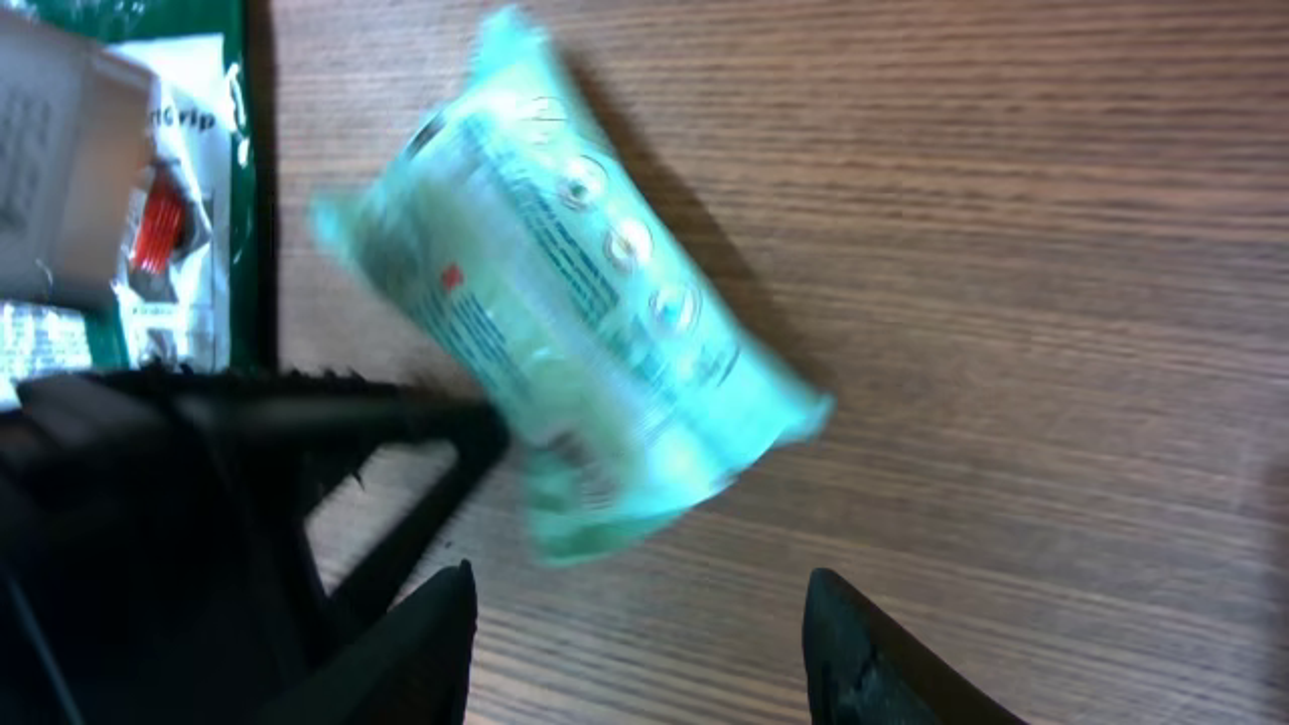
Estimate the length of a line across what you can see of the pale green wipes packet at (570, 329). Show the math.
Real span ≈ 11.9 cm
Edge pixels: (418, 135), (703, 500)
Span in the image = sqrt((703 - 418)^2 + (500 - 135)^2) = 463 px
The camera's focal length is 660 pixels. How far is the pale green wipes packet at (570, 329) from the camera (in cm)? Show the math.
Distance = focal length * real span / span in the image = 660 * 11.9 / 463 = 17.0 cm
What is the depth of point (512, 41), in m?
0.171
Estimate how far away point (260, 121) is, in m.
0.213
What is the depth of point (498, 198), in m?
0.164
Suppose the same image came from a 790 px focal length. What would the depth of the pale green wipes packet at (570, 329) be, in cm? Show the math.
Distance = focal length * real span / span in the image = 790 * 11.9 / 463 = 20.3 cm
